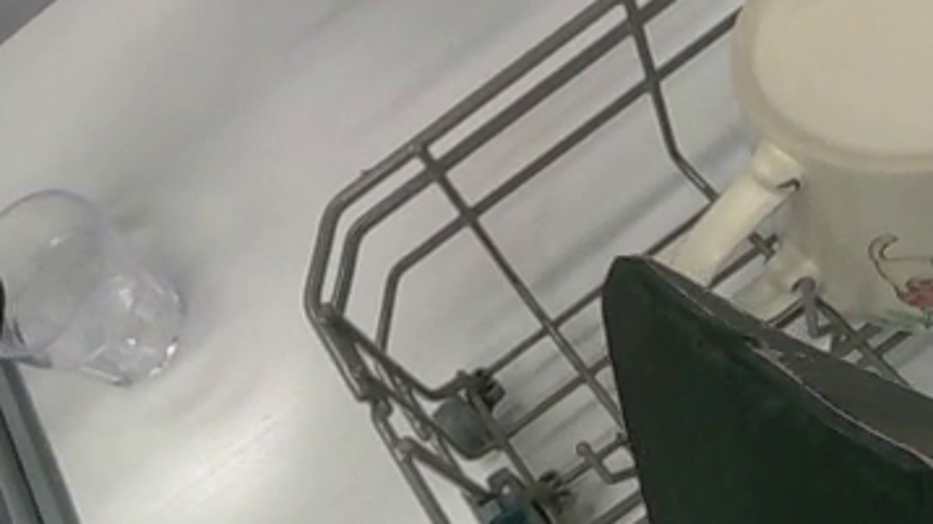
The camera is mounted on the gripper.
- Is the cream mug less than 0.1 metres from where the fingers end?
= No.
